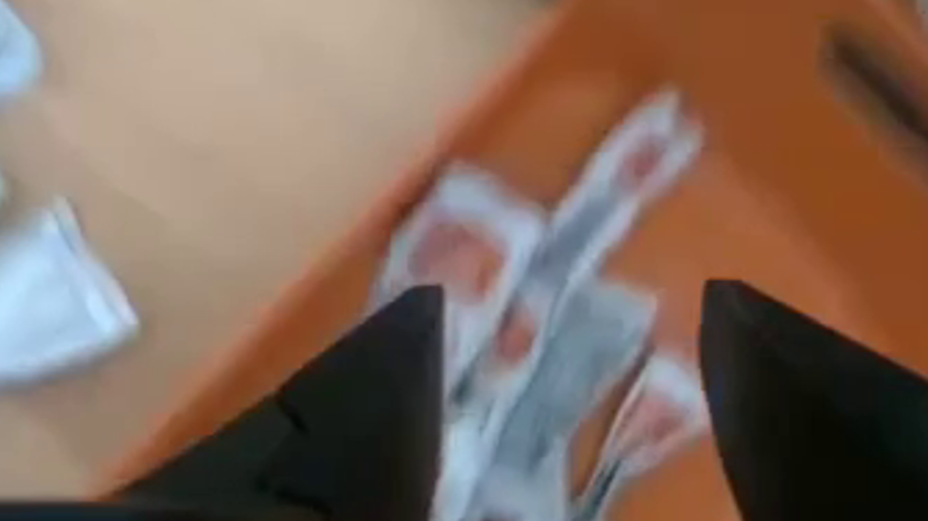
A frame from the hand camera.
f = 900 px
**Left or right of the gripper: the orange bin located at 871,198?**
Right

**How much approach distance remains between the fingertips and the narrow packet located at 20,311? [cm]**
7 cm

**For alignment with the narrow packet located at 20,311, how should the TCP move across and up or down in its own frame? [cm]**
11 cm to the left / 4 cm down

